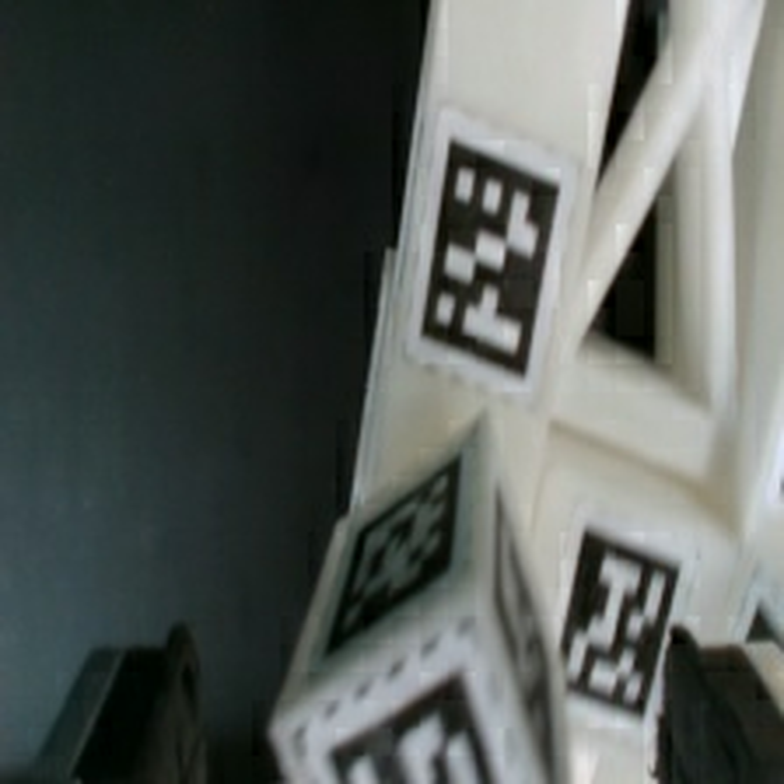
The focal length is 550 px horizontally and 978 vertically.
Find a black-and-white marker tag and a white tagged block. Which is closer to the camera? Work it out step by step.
Black-and-white marker tag: at (495, 225), depth ≈ 9.7 cm
White tagged block: at (421, 656), depth ≈ 6.9 cm
Compare the depths: 6.9 < 9.7
Answer: white tagged block
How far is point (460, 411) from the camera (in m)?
0.102
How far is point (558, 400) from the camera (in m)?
0.110
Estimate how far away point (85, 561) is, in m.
0.211
